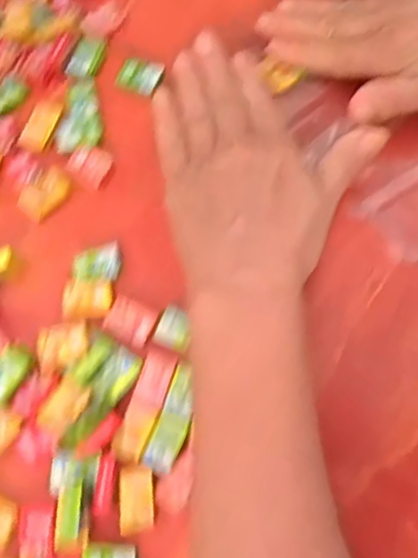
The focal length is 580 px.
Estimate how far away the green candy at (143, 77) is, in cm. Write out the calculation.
Opposite edges: (121, 67), (161, 81)
Physical size ≈ 2.7 cm
Size in pixels = √((161 − 121)² + (81 − 67)²) = 42 px
Distance from the camera = focal length × physical size / size in pixels = 580 × 2.7 / 42 = 37.3 cm
